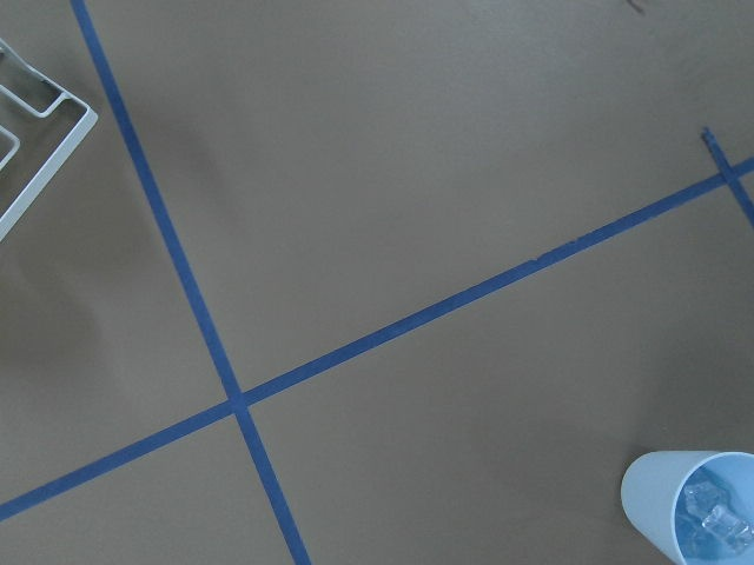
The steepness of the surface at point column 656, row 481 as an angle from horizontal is 84°.
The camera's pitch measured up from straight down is 10°.
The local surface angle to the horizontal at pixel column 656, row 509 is 83°.
